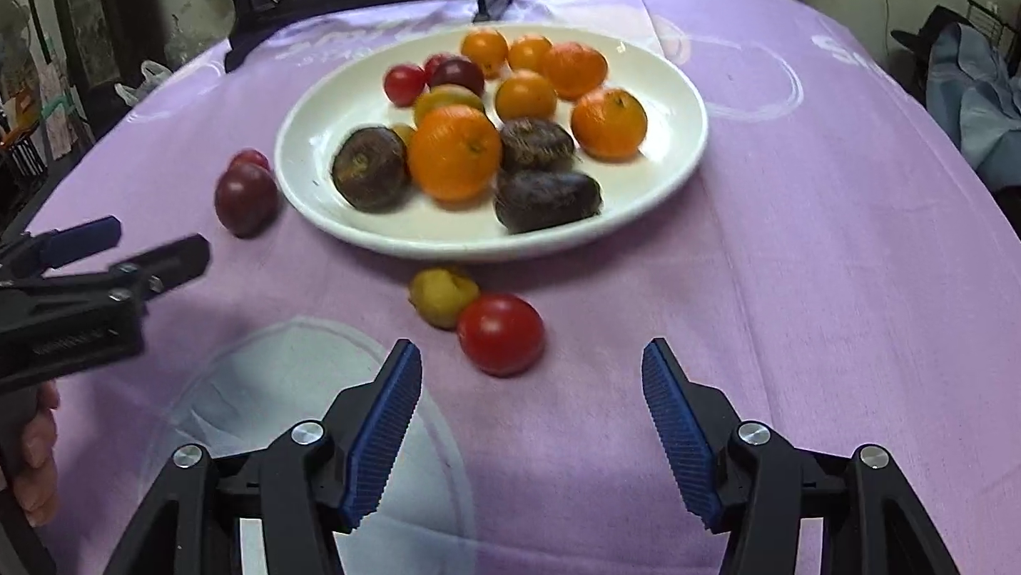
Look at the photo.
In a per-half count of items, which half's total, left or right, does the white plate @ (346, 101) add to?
left

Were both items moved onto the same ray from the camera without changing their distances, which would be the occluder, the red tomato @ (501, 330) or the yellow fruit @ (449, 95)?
the red tomato

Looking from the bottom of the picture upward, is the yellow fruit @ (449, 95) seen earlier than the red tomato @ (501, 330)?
no

